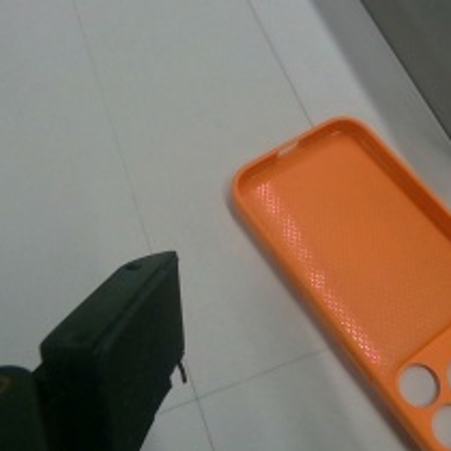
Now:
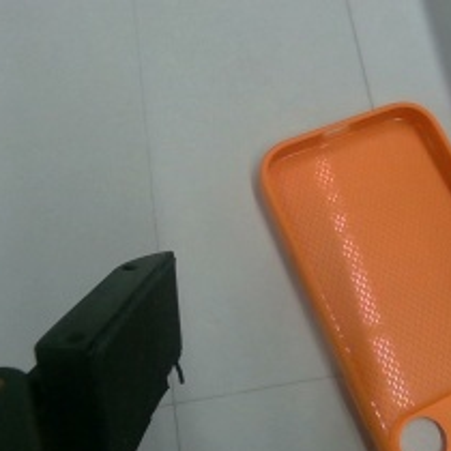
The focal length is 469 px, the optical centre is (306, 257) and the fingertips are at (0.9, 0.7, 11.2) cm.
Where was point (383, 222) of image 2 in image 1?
[346, 215]
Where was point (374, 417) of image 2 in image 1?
[375, 372]
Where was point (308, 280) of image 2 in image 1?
[293, 270]
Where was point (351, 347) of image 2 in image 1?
[342, 318]
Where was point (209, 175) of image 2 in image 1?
[188, 204]
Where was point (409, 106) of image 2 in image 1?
[342, 119]
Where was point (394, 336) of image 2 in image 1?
[377, 302]
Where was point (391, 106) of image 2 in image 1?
[328, 122]
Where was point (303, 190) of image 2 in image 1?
[273, 202]
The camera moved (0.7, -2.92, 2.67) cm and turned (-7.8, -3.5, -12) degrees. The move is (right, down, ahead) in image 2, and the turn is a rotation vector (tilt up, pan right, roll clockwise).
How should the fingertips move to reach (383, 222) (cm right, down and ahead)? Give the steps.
Same point in image 1: (346, 215)
Lens distortion: small
With the camera's turn undone = (346, 215) rotated by (7.8, 3.5, 12) degrees = (391, 162)
Shift in y = 162 − 222 = -60 px
Pixels from centre = 162 − 257 = -95 px
Depth = (focal length × move down − pixels from centre × move ahead) ÷ shift = (469 × (-2.92) − (-95) × 2.67) ÷ (-60) = (-1369.48 − (-253.65)) ÷ (-60) = -1115.83 ÷ (-60) = 18.6 cm
Right of the camera = (x − centre x) × depth ÷ focal length = (383 − 306) × 18.6 ÷ 469 = 3.1 cm
Down from the camera = (y − centre y) × depth ÷ focal length = (222 − 257) × 18.6 ÷ 469 = -1.4 cm
Offset = (right, down, depth) − fingertips = (3.1, -1.4, 18.6) − (0.9, 0.7, 11.2) = (2.2, -2.1, 7.4) cm
If I closed now, would that point be between the fingertips? no
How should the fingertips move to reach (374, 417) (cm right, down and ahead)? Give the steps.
Same point in image 1: (375, 372)
Lens distortion: small
With the camera's turn undone = (375, 372) rotated by (7.8, 3.5, 12) degrees = (384, 322)
Shift in y = 322 − 417 = -95 px
Pixels from centre = 322 − 257 = 65 px
Depth = (focal length × move down − pixels from centre × move ahead) ÷ shift = (469 × (-2.92) − 65 × 2.67) ÷ (-95) = (-1369.48 − 173.55) ÷ (-95) = -1543.03 ÷ (-95) = 16.2 cm
Right of the camera = (x − centre x) × depth ÷ focal length = (374 − 306) × 16.2 ÷ 469 = 2.3 cm
Down from the camera = (y − centre y) × depth ÷ focal length = (417 − 257) × 16.2 ÷ 469 = 5.5 cm
Offset = (right, down, depth) − fingertips = (2.3, 5.5, 16.2) − (0.9, 0.7, 11.2) = (1.4, 4.8, 5.0) cm
If I closed now, would that point be between the fingertips? no
